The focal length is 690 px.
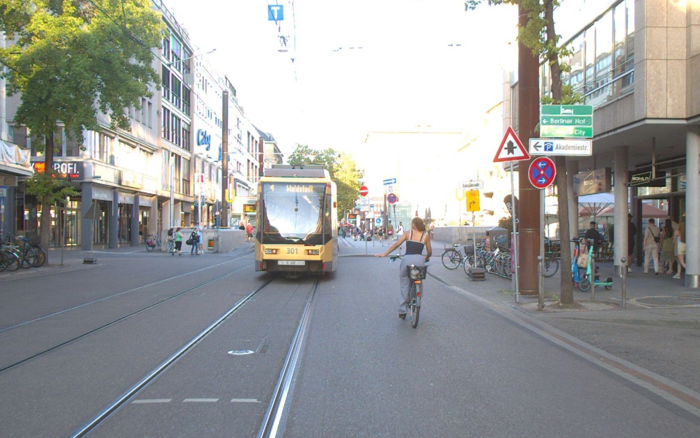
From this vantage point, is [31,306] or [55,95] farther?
[55,95]

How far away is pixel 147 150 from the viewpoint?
179 feet

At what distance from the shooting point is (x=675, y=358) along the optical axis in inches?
332

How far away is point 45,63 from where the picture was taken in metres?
23.3

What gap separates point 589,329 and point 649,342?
56.7 inches

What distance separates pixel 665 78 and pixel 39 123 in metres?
19.3

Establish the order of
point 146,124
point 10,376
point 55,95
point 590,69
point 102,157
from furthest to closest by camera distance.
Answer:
1. point 146,124
2. point 102,157
3. point 55,95
4. point 590,69
5. point 10,376

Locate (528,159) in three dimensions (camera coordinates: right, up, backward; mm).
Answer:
(3751, 1187, -14439)

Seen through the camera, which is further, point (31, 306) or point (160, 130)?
point (160, 130)

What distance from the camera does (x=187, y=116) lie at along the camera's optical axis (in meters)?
68.0

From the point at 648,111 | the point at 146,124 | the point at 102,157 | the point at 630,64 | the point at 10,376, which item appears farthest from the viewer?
the point at 146,124

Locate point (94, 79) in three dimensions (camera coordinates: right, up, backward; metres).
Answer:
(-8.18, 4.25, -22.32)

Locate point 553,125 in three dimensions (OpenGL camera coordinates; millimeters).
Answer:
(4581, 1996, -15418)

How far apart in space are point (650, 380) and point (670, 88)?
11013 mm

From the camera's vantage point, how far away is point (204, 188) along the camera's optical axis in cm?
7048

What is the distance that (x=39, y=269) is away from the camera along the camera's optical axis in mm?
22965

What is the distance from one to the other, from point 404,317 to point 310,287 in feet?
26.1

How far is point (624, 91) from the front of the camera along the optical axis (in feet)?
68.7

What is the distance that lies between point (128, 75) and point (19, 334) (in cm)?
1725

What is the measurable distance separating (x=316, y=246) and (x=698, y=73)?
10.6 meters

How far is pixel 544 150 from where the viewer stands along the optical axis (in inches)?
526

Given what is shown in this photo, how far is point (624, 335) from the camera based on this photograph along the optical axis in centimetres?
1023

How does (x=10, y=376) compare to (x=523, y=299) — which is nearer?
(x=10, y=376)
